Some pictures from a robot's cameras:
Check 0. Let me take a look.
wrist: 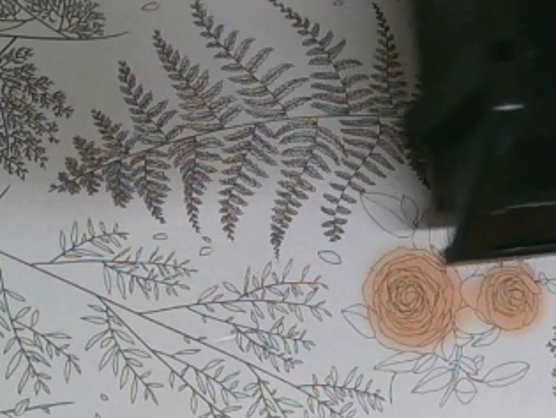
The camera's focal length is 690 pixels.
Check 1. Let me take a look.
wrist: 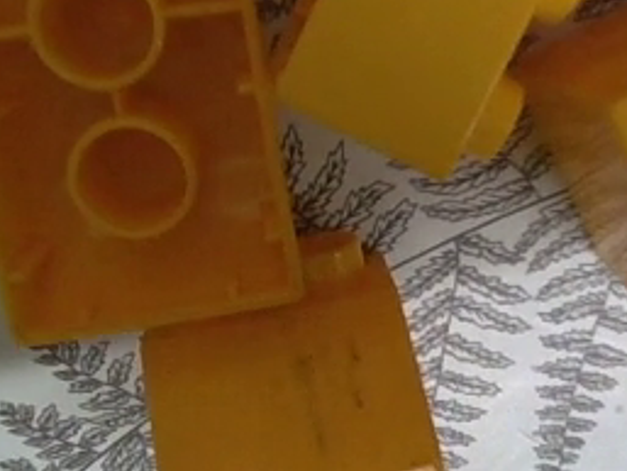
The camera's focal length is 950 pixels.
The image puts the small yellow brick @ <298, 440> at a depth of 11cm.
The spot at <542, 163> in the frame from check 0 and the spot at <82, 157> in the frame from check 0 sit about 18cm from each other.
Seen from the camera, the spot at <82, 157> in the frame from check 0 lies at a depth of 25cm.
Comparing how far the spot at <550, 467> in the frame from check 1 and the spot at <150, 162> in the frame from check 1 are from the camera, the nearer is the spot at <150, 162> in the frame from check 1.
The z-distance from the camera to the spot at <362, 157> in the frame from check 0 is 27cm.
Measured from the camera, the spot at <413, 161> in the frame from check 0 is 27cm away.
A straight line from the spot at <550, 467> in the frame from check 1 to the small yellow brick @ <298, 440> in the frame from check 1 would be 5cm long.
